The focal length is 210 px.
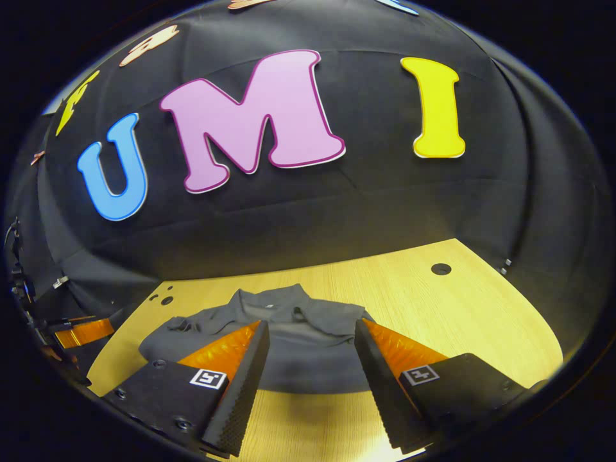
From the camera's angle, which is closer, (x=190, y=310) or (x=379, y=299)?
(x=379, y=299)

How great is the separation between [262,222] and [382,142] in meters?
0.343

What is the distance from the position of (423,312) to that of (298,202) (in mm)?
377

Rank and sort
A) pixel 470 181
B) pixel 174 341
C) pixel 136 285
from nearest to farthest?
pixel 174 341, pixel 470 181, pixel 136 285

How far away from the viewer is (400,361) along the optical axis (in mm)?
78

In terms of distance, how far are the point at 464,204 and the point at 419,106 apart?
0.341 metres

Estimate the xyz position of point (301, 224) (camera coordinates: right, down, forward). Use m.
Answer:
(-0.015, -0.018, 0.495)

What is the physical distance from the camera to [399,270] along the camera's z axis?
48.4 cm

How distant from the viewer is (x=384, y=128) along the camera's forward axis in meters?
0.357

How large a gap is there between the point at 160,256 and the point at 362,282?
0.611 meters

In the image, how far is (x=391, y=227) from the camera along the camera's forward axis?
0.514 meters

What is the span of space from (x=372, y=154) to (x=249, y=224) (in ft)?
1.104

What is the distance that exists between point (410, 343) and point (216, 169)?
452 millimetres

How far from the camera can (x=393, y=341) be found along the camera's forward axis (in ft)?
0.327

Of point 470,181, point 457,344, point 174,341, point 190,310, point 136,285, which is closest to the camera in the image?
point 457,344

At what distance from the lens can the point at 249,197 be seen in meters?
0.441

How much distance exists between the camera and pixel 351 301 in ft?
1.384

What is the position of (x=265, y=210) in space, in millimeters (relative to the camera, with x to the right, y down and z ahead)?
(-98, -53, 466)

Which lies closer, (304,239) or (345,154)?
(345,154)

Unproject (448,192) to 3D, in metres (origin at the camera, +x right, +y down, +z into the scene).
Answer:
(0.377, -0.119, 0.451)

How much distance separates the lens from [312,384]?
219mm

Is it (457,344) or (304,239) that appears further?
(304,239)

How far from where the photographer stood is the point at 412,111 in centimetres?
32.9
